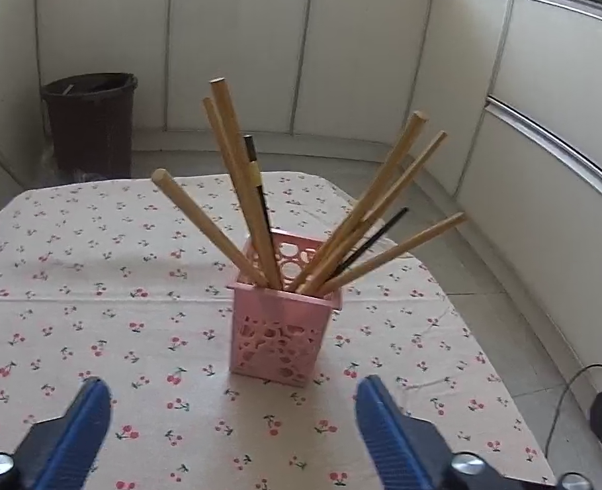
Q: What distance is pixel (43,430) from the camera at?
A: 7.2 centimeters.
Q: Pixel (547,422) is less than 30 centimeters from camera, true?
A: No.
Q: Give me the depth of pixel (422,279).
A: 48.4 centimeters.
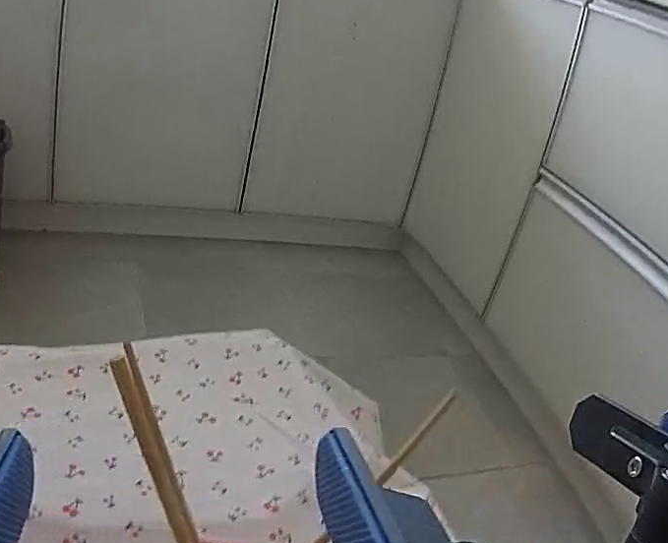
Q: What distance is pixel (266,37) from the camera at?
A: 112.1 centimeters.
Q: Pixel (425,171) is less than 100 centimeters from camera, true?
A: No.
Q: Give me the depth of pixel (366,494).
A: 10.9 centimeters.
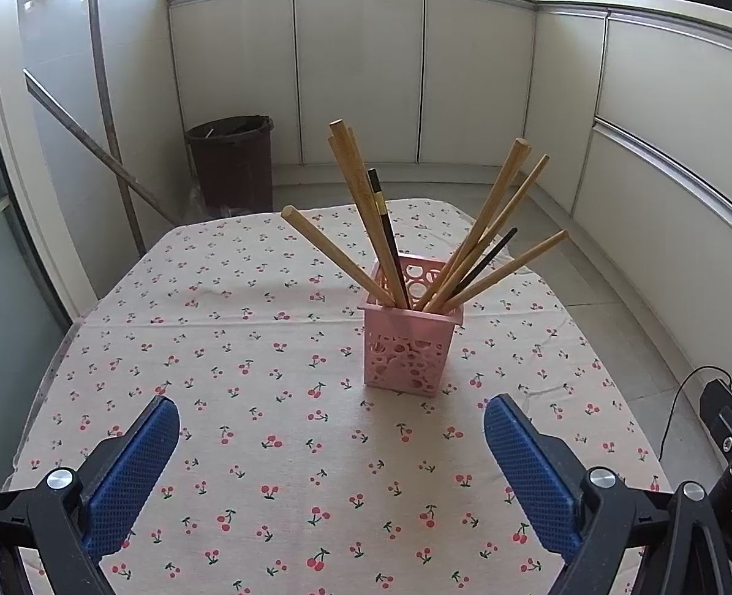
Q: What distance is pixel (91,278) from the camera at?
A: 59.0 centimeters.
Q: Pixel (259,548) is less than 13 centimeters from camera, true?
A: No.
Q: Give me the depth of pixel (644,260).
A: 72.8 centimeters.
